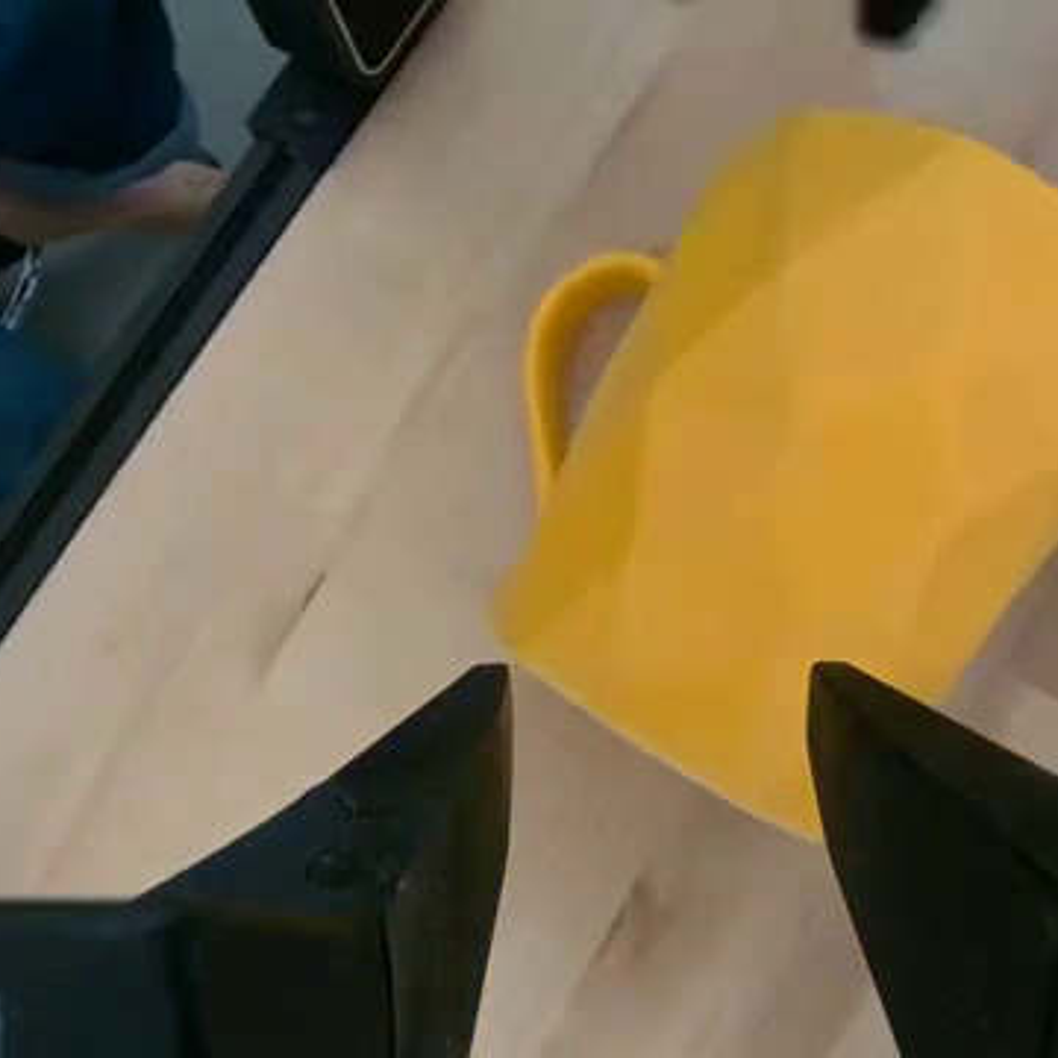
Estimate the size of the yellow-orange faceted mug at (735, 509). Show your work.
Real size ≈ 9.7 cm
Opposite edges: (589, 709), (998, 153)
Size in the image = √((998 − 589)² + (709 − 153)²) = 690 px
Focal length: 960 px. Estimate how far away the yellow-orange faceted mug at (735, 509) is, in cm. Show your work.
Depth = focal length × real size / size in the image = 960 × 9.7 / 690 = 13.5 cm
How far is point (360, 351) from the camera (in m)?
0.226
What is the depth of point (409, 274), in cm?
22.9
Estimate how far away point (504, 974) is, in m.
0.199
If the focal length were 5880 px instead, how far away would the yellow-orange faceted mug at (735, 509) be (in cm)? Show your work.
Depth = focal length × real size / size in the image = 5880 × 9.7 / 690 = 82.7 cm
